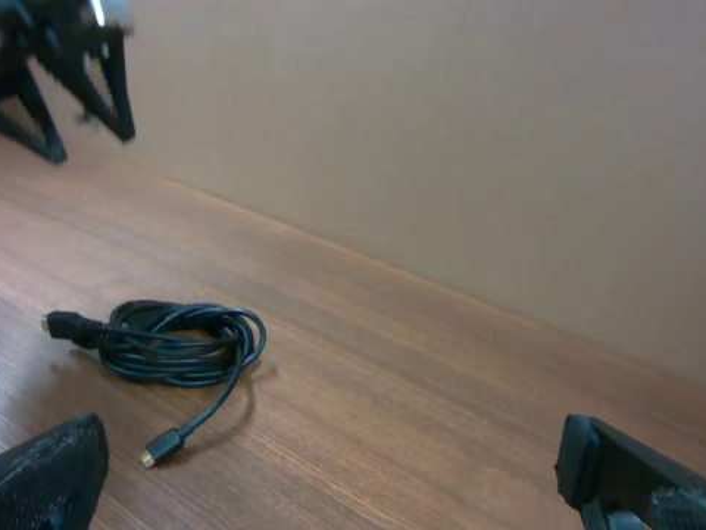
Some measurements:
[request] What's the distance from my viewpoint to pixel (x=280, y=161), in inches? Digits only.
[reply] 27.8
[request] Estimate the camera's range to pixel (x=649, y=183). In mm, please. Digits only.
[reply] 517
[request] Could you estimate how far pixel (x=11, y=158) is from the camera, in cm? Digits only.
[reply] 72.9
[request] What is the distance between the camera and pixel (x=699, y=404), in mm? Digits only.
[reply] 513
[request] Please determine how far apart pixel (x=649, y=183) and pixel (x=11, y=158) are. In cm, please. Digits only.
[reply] 88.7
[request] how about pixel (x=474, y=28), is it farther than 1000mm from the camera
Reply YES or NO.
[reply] NO.
